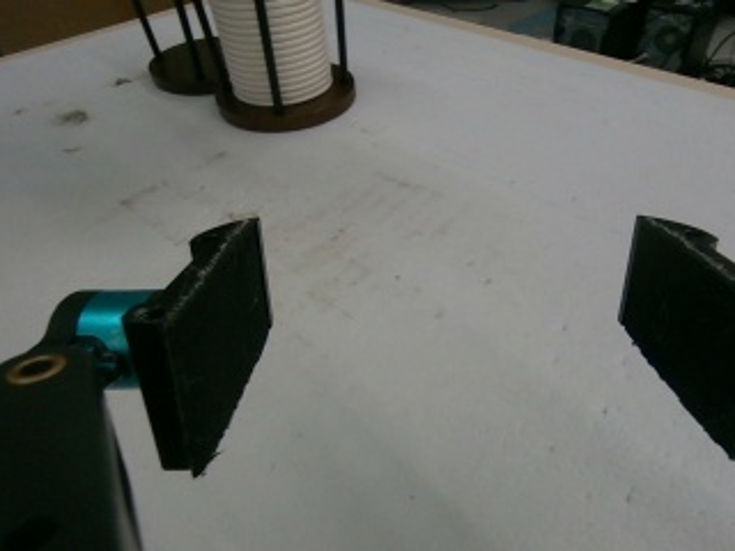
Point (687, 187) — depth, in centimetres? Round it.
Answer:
28cm.
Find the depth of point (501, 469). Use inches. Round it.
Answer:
7in.
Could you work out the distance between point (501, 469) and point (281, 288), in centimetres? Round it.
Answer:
13cm.
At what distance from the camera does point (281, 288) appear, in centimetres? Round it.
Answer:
25cm.
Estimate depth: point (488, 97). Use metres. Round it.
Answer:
0.38m.
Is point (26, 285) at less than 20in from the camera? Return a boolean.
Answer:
True
